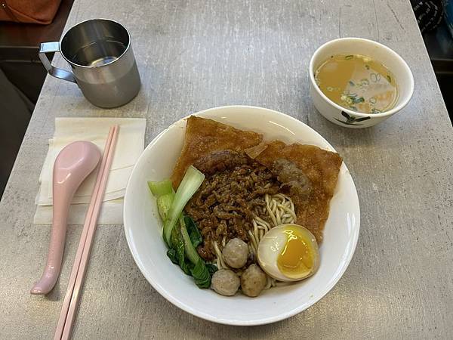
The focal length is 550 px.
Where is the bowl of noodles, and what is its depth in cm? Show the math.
Pixel: (244, 212)
Edges: (126, 199), (357, 226)
Apparent size = √((357 − 126)² + (226 − 199)²) = 233 px
True size ≈ 21.0 cm
Distance from the camera = focal length × true size / apparent size = 550 × 21.0 / 233 = 49.6 cm
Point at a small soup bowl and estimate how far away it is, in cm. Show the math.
Pixel: (373, 54)
Edges: (309, 88), (411, 73)
Apparent size = √((411 − 309)² + (88 − 73)²) = 103 px
True size ≈ 10.7 cm
Distance from the camera = focal length × true size / apparent size = 550 × 10.7 / 103 = 57.1 cm
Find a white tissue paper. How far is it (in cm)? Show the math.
Pixel: (116, 174)
Edges: (50, 224), (128, 118)
Apparent size = √((128 − 50)² + (224 − 118)²) = 132 px
True size ≈ 13.7 cm
Distance from the camera = focal length × true size / apparent size = 550 × 13.7 / 132 = 57.1 cm
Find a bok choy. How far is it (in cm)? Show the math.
Pixel: (183, 227)
Edges: (169, 180), (199, 287)
Apparent size = √((199 − 169)² + (287 − 180)²) = 111 px
True size ≈ 9.9 cm
Distance from the camera = focal length × true size / apparent size = 550 × 9.9 / 111 = 49.1 cm
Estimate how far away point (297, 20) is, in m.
0.703
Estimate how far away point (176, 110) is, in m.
0.617
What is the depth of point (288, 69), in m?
0.651
